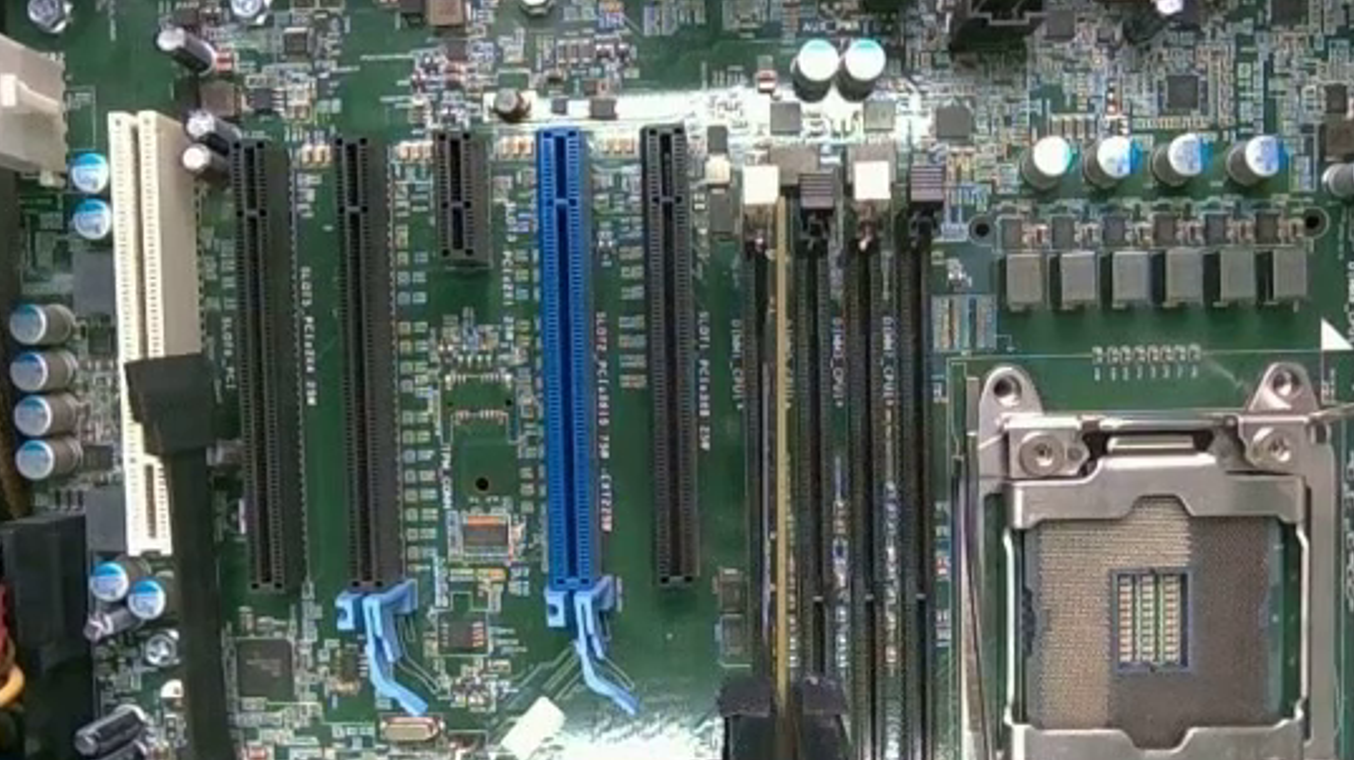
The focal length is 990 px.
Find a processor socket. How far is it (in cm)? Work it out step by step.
Pixel: (1151, 607)
Endpoints: (964, 618), (1333, 611)
Size in pixels = √((1333 - 964)² + (618 - 611)²) = 369 px
True size ≈ 7.6 cm
Distance from the camera = focal length × true size / size in pixels = 990 × 7.6 / 369 = 20.4 cm
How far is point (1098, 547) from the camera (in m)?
0.199
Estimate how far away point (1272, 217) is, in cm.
19.7
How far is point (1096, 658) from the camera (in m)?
0.199
